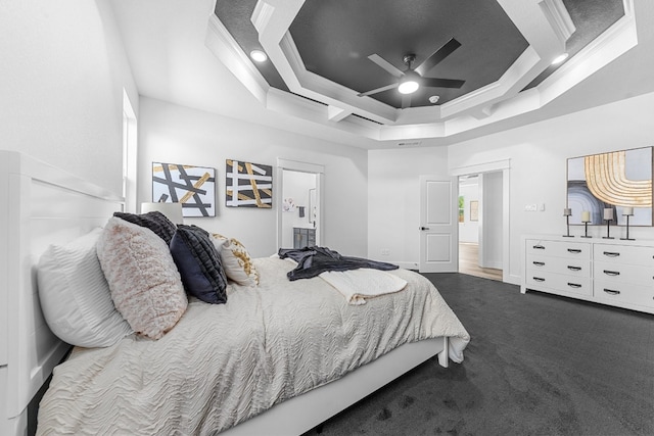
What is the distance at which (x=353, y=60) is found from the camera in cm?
287

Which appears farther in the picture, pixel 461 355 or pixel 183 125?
pixel 183 125

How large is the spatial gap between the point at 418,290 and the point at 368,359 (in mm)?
567

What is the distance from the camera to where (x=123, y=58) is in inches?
87.7

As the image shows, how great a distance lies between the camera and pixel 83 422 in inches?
28.9

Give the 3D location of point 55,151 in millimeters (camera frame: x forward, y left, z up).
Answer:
(1097, 1135, 278)

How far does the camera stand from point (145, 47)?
7.45 feet

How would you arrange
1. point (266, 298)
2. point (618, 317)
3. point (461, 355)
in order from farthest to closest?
point (618, 317)
point (461, 355)
point (266, 298)

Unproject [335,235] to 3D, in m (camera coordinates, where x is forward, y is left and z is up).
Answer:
(4.97, -0.16, -0.33)

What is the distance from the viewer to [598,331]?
8.00 feet

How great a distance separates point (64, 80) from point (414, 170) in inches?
204

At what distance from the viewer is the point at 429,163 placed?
536 centimetres

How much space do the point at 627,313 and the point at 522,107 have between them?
278cm

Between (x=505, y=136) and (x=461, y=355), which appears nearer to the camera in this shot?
(x=461, y=355)

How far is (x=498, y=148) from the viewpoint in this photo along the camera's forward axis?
453cm

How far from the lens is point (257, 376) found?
1.04 m

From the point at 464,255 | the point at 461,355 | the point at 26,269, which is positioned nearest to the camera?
the point at 26,269

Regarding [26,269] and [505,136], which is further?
[505,136]

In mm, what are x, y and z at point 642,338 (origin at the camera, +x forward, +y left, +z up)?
(2291, -2755, -1054)

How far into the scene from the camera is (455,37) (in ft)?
8.11

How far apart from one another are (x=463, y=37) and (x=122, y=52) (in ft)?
9.97

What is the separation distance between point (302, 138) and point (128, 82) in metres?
2.53

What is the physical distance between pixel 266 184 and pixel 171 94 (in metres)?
1.61
